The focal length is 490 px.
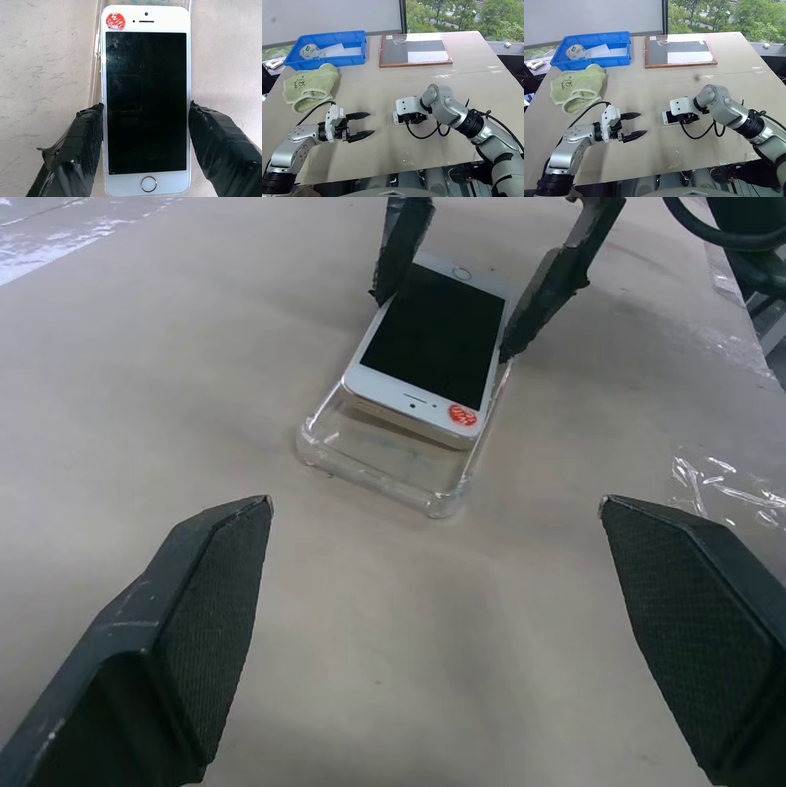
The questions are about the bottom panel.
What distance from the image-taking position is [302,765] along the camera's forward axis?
0.329 feet

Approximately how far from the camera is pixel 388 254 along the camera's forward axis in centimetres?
19.0

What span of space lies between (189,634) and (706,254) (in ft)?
1.628

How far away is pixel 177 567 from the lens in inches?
2.57

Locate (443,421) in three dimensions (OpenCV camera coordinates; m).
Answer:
(0.017, -0.025, 0.168)

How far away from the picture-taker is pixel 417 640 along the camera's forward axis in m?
0.125

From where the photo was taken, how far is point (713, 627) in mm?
66

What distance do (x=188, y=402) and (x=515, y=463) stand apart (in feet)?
0.384

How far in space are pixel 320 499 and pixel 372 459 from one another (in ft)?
0.080

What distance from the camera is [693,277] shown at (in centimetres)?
35.9

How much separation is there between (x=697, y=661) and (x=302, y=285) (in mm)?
212

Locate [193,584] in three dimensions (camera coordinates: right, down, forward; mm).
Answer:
(-27, 12, 64)

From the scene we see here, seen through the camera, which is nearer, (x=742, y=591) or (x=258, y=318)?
(x=742, y=591)

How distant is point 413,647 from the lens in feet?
0.406

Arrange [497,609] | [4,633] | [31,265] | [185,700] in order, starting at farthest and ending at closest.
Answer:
1. [31,265]
2. [497,609]
3. [4,633]
4. [185,700]

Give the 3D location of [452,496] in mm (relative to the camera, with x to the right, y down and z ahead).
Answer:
(19, 1, 159)

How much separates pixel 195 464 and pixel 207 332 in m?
0.069

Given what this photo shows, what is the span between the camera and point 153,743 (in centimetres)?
6.0

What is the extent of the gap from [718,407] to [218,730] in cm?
26.2

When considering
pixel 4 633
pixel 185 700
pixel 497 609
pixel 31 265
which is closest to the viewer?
pixel 185 700

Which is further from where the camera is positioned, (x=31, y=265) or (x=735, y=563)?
(x=31, y=265)

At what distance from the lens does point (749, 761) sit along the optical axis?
0.061 m

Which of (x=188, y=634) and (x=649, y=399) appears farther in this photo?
(x=649, y=399)
